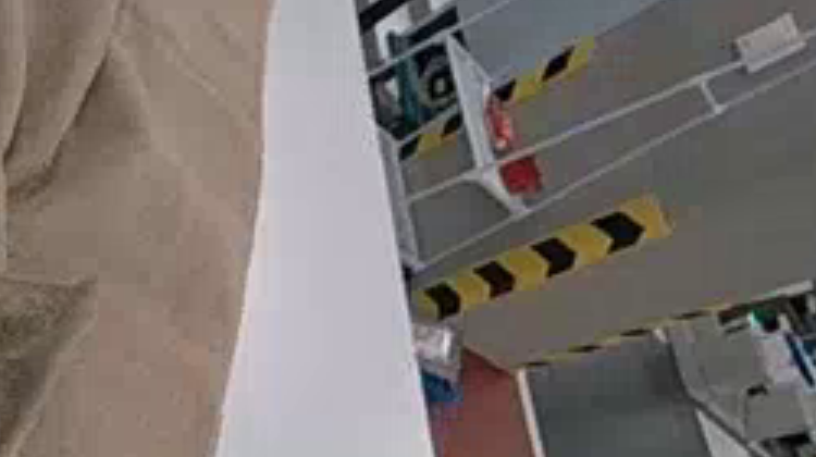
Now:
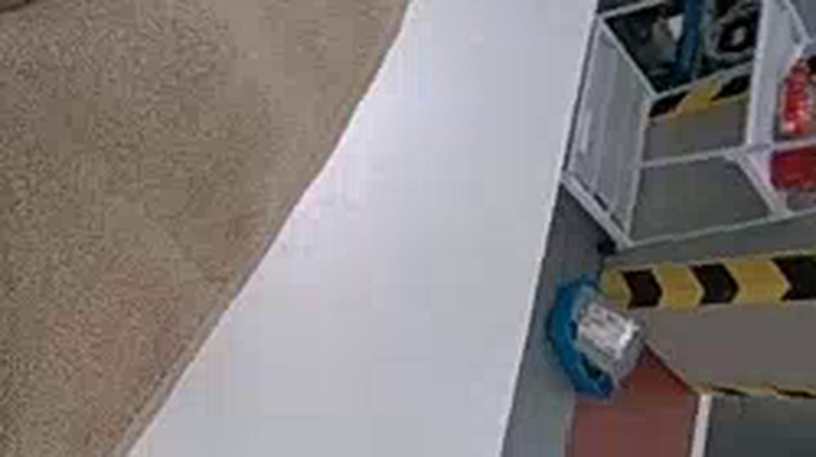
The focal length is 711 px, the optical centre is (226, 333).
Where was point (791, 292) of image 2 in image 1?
[552, 268]
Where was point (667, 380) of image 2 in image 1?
[488, 371]
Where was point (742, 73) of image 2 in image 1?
[455, 112]
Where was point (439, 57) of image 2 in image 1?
[287, 155]
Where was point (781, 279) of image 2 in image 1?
[541, 260]
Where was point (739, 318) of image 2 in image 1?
[522, 300]
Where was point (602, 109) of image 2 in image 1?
hidden
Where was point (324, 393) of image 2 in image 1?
[302, 418]
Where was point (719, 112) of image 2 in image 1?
[450, 146]
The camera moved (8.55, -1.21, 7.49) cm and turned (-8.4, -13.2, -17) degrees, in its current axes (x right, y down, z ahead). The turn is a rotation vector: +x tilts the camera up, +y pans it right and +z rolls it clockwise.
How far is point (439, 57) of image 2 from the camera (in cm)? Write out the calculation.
Same point in image 1: (287, 155)
Lens distortion: small
With the camera's turn undone = (287, 155) rotated by (8.4, 13.2, 17) degrees = (536, 81)
Parallax in x = 536 - 439 = 97 px
Pixels from centre = 536 - 226 = 310 px
Depth = (focal length × move right - pixels from centre × move ahead) / parallax = (711 × 8.55 - 310 × 7.49) / 97 = (6079.05 - 2321.9) / 97 = 3757.15 / 97 = 38.7 cm
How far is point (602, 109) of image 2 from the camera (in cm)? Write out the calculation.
Same point in image 1: hidden, so can't triangulate
Estimated depth ≈ 201.8 cm
